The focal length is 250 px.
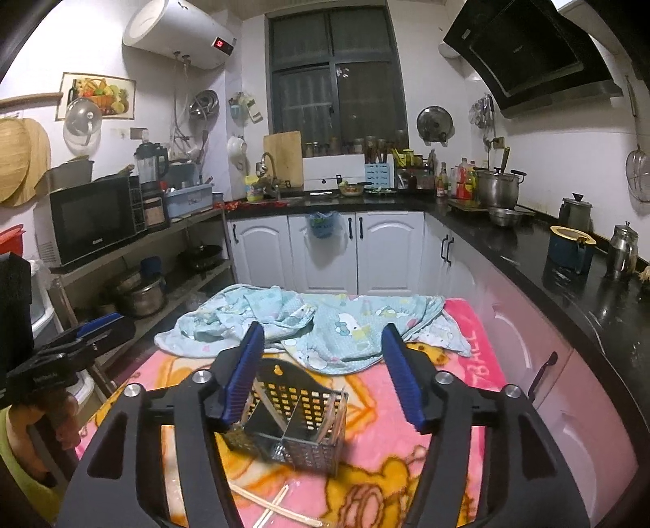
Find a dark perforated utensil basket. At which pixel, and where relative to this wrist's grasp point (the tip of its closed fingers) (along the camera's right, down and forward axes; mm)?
[308, 451], offset (-17, 175, 99)

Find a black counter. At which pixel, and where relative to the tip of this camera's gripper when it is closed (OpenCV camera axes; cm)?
(528,252), offset (53.8, -7.4, 35.9)

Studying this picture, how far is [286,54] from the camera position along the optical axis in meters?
1.640

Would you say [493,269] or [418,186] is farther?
[418,186]

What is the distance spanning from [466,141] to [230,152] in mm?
1828

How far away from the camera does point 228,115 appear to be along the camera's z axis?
1579 millimetres

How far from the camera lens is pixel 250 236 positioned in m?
1.563

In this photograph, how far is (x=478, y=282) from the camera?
671 mm

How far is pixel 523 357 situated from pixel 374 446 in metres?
0.373

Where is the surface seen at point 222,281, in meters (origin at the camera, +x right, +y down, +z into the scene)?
(-0.678, 0.099, 1.600)

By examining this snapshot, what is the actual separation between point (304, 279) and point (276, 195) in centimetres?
69.9

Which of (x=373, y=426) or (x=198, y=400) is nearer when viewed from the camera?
(x=198, y=400)

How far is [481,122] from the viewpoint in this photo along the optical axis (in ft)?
4.178

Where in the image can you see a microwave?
[93, 219]

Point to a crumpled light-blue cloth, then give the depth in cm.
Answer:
[325, 321], 56.1 cm

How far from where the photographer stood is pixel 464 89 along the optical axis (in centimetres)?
137.8

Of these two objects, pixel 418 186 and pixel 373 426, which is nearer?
pixel 373 426

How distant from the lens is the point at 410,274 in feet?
4.871

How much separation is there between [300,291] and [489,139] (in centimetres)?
169.9

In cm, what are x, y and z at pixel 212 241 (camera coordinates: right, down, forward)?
(-76.1, -17.6, 159.8)

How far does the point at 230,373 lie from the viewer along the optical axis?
81 mm
